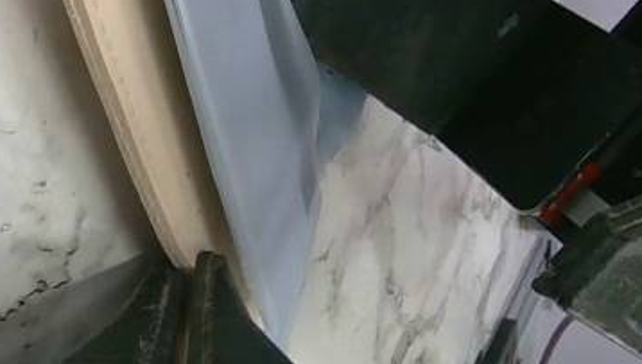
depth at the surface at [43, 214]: 4.6 inches
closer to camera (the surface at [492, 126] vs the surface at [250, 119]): The surface at [250, 119]
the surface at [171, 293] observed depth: 4.6 inches
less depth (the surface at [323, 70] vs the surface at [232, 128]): The surface at [232, 128]
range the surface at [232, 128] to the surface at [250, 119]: 0.3 inches
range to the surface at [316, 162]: 8.0 inches
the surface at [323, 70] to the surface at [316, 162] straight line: 0.9 inches
